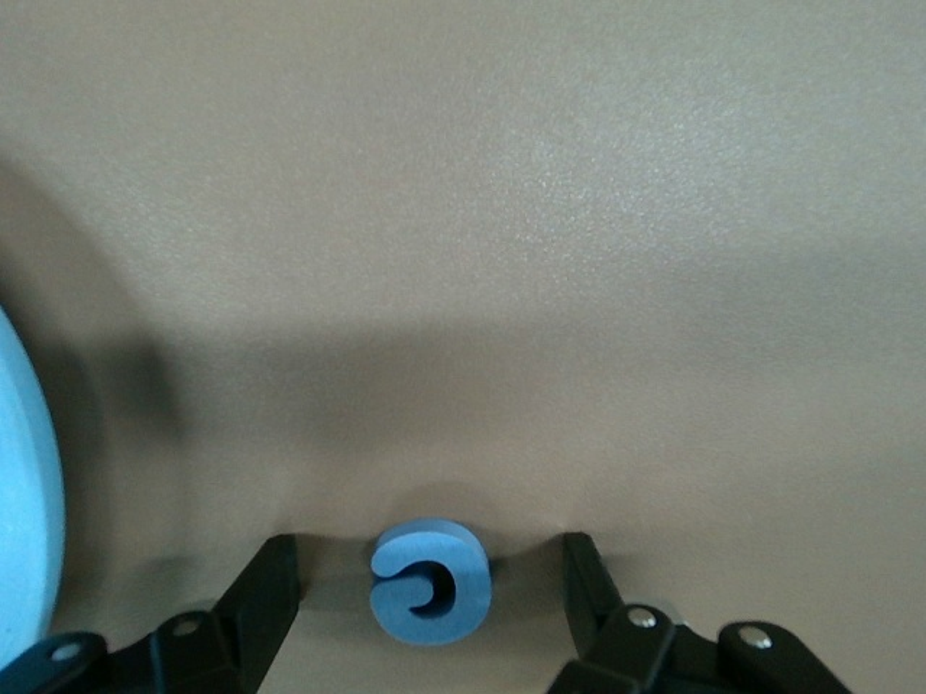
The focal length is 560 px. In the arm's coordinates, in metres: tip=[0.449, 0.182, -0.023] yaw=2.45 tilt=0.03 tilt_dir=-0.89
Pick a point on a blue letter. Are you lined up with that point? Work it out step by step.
Blue letter: at (430, 581)
Going straight down, the gripper lands at: (429, 553)
Offset right in the image: about 0.002 m
Offset up in the image: about 0.003 m
Image right, in the arm's axes = (cos(yaw), sin(yaw)) = (cos(2.45), sin(2.45)) = (-0.770, 0.638)
Image up, in the arm's axes = (-sin(yaw), cos(yaw)) = (-0.638, -0.770)
Move = offset right * image right + offset up * image up = 0.002 * (-0.770, 0.638) + 0.003 * (-0.638, -0.770) = (-0.003, -0.001) m
New position = tip + move = (0.449, 0.182) + (-0.003, -0.001) = (0.446, 0.181) m
Distance to move = sqrt((-0.003)^2 + (-0.001)^2) = 0.003 m
Lined up (within 0.02 m)? 0.003 < 0.02, so yes
